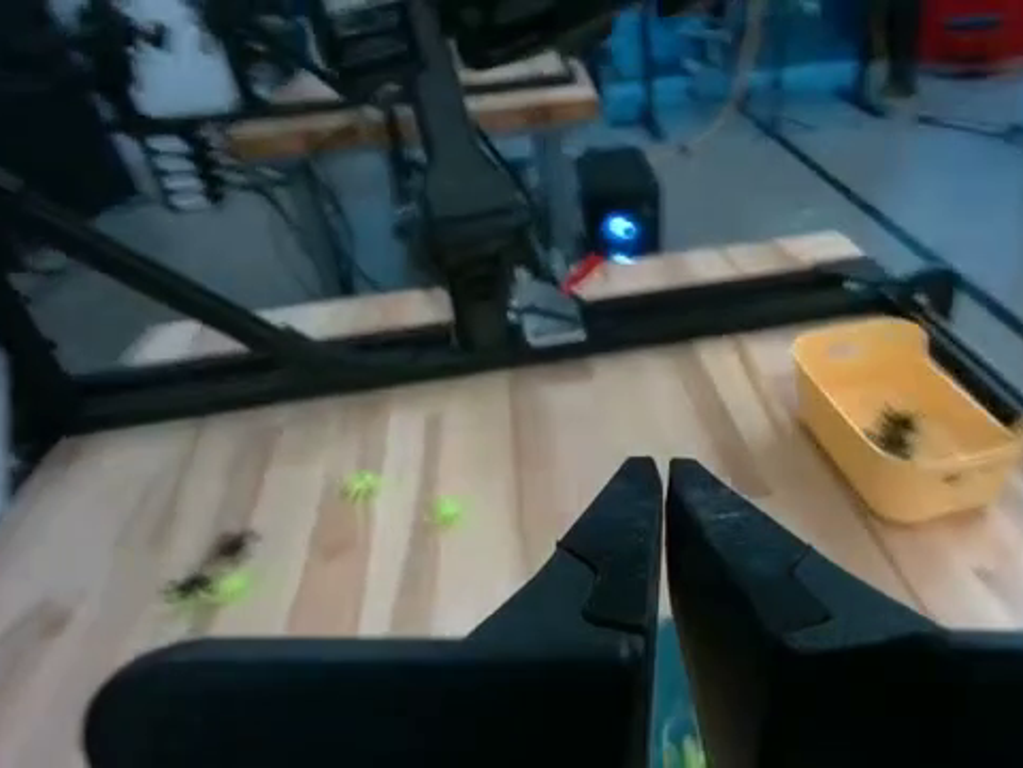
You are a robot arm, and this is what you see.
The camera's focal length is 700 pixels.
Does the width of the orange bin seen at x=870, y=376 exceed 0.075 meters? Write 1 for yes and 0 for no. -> 1
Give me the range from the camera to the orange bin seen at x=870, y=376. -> The depth is 0.525 meters.
